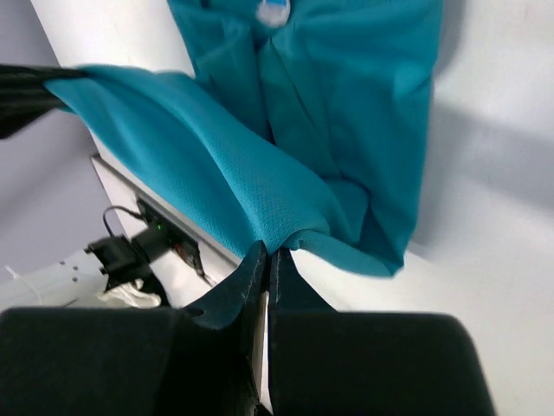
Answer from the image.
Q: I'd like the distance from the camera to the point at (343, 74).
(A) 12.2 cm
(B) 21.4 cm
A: (B) 21.4 cm
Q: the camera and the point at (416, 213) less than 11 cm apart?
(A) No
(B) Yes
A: (A) No
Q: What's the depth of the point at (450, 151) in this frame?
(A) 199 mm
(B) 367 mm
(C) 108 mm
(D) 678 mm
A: (A) 199 mm
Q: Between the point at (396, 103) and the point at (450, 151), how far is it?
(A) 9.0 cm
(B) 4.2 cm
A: (B) 4.2 cm
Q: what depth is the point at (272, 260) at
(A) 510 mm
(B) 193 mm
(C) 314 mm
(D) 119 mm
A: (D) 119 mm
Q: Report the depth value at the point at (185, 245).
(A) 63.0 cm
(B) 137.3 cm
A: (A) 63.0 cm
